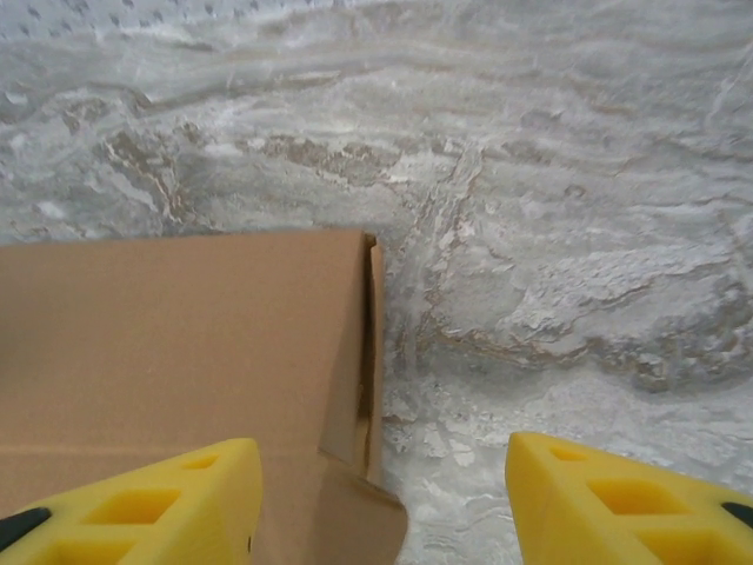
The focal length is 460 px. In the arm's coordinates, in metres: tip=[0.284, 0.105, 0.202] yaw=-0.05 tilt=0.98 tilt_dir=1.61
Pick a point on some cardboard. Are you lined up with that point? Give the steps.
Cardboard: at (224, 367)
Where the gripper would land if lowered vertically: (429, 515)
Gap right in the picture ≈ -0.086 m
Gap up in the picture ≈ 0.059 m
Picture right, in the arm's axes = (cos(yaw), sin(yaw)) = (cos(-0.05), sin(-0.05)) = (0.999, -0.050)
Picture up, in the arm's axes = (-sin(yaw), cos(yaw)) = (0.050, 0.999)
Move = gap right * picture right + gap up * picture up = -0.086 * (0.999, -0.050) + 0.059 * (0.050, 0.999) = (-0.083, 0.063) m
Target = tip + move = (0.284, 0.105) + (-0.083, 0.063) = (0.201, 0.168) m
Length of the move = sqrt((-0.083)^2 + 0.063^2) = 0.104 m
Lined up (within 0.02 m)? 0.104 >= 0.02, so no
